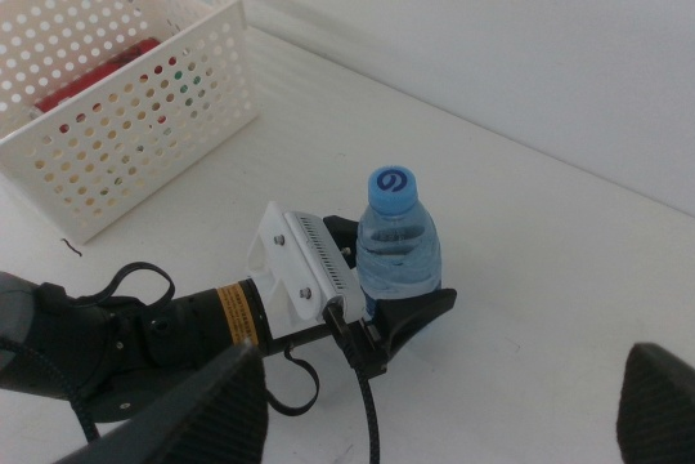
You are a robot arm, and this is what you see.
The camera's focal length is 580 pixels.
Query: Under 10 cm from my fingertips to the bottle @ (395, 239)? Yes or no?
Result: no
